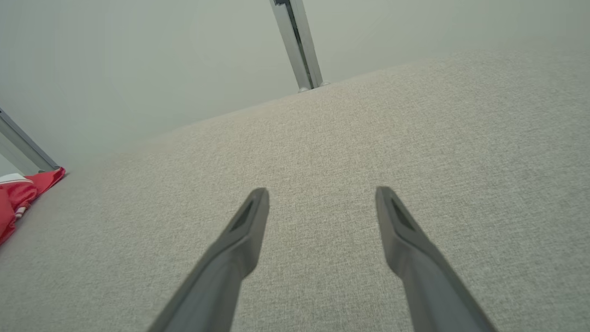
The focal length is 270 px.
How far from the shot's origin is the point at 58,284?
0.894 ft

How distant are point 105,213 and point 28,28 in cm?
81.4

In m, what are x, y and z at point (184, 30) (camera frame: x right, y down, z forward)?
(-0.308, -0.378, 0.772)

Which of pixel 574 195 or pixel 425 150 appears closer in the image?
pixel 574 195

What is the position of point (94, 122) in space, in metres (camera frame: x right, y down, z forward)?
(-0.688, -0.151, 0.950)

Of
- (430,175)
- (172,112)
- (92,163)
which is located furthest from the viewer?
(172,112)

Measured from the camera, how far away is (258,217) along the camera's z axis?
0.094m

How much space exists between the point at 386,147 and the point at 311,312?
0.555 feet

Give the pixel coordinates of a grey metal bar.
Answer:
(6, 130)

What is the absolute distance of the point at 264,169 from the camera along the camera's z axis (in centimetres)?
30.4

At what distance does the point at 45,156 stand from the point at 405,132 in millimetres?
1303

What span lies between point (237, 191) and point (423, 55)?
2.401ft

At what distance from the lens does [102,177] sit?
0.439 metres

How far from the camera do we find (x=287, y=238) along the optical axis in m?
0.222

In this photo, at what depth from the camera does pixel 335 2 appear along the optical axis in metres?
0.712

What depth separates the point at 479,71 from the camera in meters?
0.341

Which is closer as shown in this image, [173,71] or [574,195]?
[574,195]

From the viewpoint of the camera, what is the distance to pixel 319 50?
78.7cm
